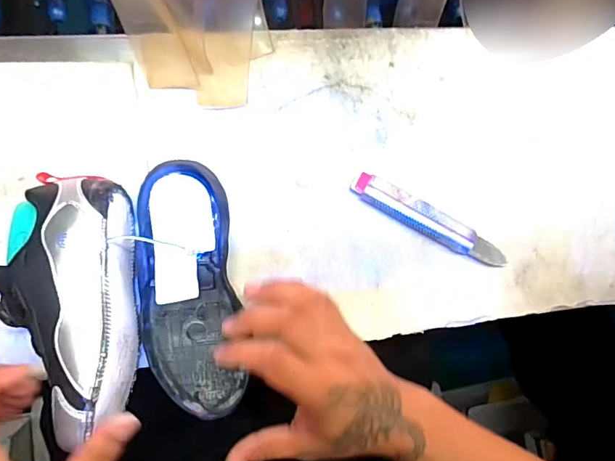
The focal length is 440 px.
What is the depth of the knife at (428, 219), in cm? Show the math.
Opposite edges: (353, 180), (506, 264)
Real size across the line of sight ≈ 16.3 cm
Apparent size = √((506 − 353)² + (264 − 180)²) = 175 px
Depth = focal length × real size / apparent size = 440 × 16.3 / 175 = 41.0 cm
